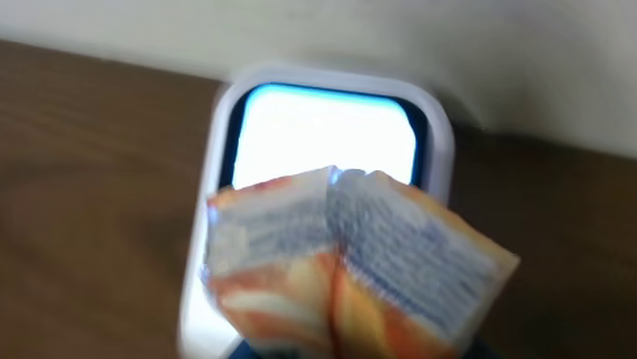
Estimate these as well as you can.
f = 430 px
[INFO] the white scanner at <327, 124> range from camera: 15.5 cm
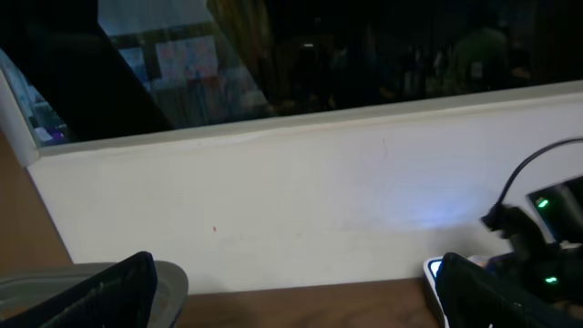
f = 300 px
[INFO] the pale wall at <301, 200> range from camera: 58.4 cm
